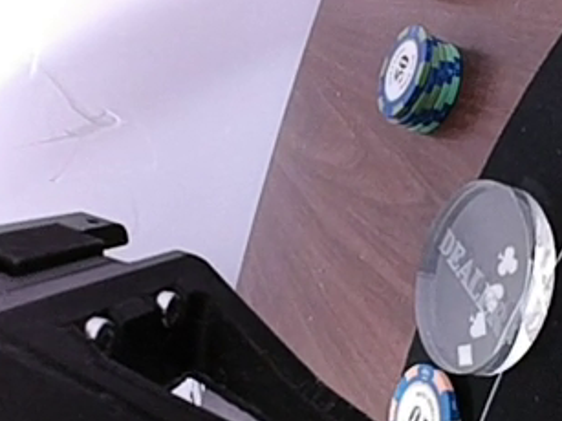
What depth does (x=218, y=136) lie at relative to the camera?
54.0cm

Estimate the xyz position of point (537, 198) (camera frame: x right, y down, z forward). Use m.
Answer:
(0.074, -0.004, 0.169)

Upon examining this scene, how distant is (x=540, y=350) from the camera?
154 millimetres

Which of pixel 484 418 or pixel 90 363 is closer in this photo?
pixel 90 363

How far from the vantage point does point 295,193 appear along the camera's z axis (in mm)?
402

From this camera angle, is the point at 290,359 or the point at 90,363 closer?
the point at 90,363

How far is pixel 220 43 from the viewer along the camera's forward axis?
1.676 feet

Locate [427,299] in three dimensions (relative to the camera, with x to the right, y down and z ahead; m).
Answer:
(0.048, 0.029, 0.199)

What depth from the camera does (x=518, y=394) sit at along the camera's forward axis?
0.16 m

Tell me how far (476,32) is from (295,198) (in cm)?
19.4

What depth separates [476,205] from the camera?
18.4 centimetres

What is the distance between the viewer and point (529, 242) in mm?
160

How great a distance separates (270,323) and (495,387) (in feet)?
0.80

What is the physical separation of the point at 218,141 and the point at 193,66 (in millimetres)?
70

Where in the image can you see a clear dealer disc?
(489, 279)

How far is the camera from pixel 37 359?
8.1 cm

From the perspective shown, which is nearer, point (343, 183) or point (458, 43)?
point (458, 43)

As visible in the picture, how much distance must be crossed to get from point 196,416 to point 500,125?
154 millimetres
